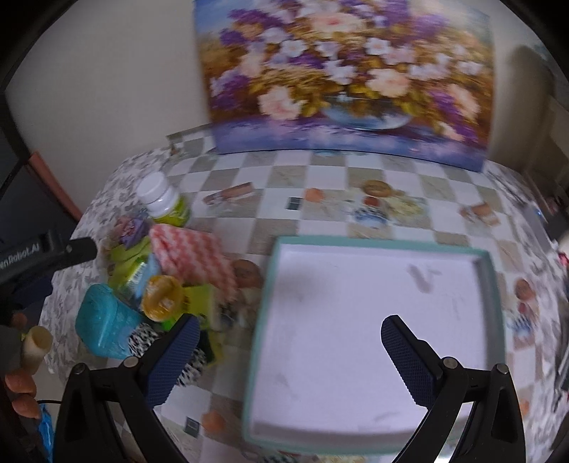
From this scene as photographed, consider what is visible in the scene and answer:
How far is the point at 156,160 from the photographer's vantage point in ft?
1.660

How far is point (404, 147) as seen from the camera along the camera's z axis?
0.344m

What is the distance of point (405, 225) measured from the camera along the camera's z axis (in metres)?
0.280

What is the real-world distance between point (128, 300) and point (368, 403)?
343 millimetres

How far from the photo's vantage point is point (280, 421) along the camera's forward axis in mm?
179

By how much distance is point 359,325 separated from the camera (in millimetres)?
222

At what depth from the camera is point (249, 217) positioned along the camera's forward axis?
0.328 metres

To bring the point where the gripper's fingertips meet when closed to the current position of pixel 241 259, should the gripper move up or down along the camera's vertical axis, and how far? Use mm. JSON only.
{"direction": "up", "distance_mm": 25}

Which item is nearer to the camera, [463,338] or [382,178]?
[463,338]

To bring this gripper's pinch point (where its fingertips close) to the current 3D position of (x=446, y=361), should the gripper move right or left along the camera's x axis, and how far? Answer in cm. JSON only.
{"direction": "right", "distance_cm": 6.0}

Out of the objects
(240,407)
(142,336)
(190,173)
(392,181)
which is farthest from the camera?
(190,173)

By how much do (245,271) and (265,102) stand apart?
315mm

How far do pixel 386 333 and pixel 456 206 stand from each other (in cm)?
32.1

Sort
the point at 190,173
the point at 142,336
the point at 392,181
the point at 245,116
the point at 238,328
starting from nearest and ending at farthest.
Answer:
the point at 142,336 < the point at 238,328 < the point at 392,181 < the point at 245,116 < the point at 190,173

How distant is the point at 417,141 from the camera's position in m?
0.328

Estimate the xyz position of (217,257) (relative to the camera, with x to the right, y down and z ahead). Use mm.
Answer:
(-90, 8, 268)

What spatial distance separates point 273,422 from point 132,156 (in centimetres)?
85.1

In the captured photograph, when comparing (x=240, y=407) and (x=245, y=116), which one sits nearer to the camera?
(x=240, y=407)

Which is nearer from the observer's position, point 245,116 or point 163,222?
point 163,222

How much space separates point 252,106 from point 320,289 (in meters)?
0.358

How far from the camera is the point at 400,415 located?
0.526ft

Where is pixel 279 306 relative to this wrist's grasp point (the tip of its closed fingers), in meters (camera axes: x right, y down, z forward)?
(-0.012, 0.027, 0.118)

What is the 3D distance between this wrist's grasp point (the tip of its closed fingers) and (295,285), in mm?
129

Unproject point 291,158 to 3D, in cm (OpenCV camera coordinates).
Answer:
(0.6, -17.5, 39.0)

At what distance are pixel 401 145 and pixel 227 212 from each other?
34.6cm

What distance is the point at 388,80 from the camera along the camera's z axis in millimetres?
266

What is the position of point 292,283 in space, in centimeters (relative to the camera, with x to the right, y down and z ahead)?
(0.5, 3.9, 25.9)
